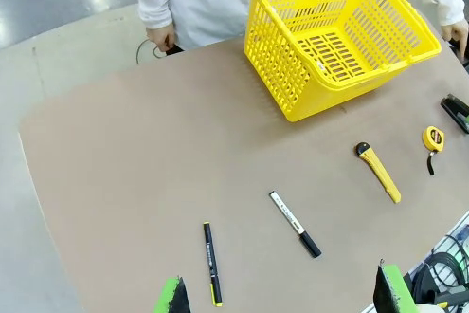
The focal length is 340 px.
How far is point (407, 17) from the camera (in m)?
0.625
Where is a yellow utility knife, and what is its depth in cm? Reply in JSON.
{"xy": [365, 152], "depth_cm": 66.8}
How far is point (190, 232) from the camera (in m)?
0.533
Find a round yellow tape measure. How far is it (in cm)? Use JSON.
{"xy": [432, 135], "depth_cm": 74.6}
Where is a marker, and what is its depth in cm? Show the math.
Pixel: (304, 236)
Opposite edges: (271, 192), (318, 256)
Size in the image = sqrt((318 - 271)^2 + (256 - 192)^2) = 79 px
Real size: about 13.7 cm
Depth = focal length * real size / size in the image = 340 * 13.7 / 79 = 59.0 cm
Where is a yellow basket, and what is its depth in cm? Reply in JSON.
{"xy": [333, 30], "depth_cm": 77.6}
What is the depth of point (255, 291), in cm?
53.0
